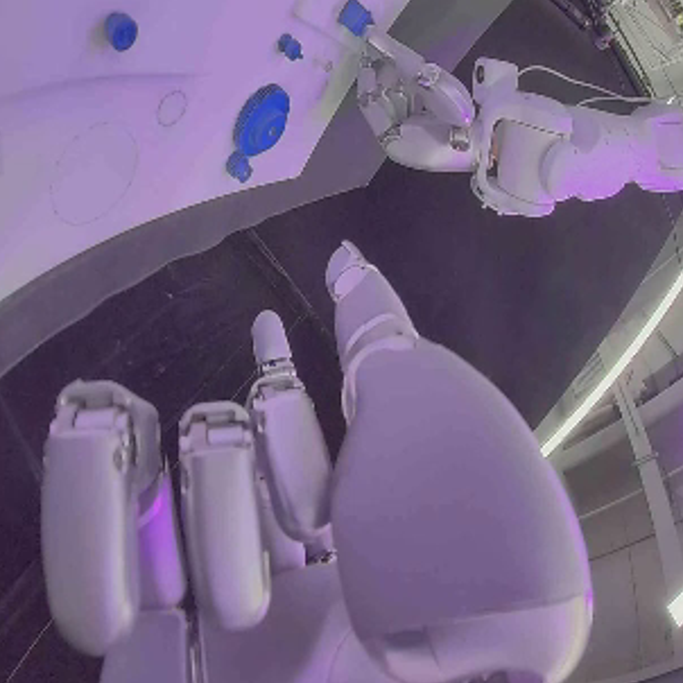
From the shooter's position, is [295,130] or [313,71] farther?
[295,130]

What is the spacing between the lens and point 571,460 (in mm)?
2253

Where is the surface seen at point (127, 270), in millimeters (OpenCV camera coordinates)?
(-202, -58, 249)

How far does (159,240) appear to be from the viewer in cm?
26.5

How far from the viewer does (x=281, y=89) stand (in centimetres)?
24.3

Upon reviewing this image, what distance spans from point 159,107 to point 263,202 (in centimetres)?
24.5

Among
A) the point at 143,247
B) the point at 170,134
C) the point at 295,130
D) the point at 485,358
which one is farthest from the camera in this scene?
the point at 485,358

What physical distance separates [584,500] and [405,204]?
2.634 meters

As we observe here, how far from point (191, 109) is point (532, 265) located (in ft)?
2.892

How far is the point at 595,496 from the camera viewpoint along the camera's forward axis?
6.190 feet

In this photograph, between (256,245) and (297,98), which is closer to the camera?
(297,98)

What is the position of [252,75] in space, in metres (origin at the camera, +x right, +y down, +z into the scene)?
(-0.072, -0.172, 0.209)

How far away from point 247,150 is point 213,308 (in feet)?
2.273

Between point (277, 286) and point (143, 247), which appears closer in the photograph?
point (143, 247)

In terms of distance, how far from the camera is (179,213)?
10.38 inches

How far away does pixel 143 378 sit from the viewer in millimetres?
670

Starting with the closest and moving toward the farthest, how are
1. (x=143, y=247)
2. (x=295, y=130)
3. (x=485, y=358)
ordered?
(x=143, y=247) → (x=295, y=130) → (x=485, y=358)

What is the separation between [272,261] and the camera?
3.313 ft

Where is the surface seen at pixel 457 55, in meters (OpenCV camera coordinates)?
(0.242, -0.502, 0.530)

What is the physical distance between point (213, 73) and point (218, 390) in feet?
2.212

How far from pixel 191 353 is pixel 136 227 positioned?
0.606m

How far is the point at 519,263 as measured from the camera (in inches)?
30.83

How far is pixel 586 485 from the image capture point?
6.607ft
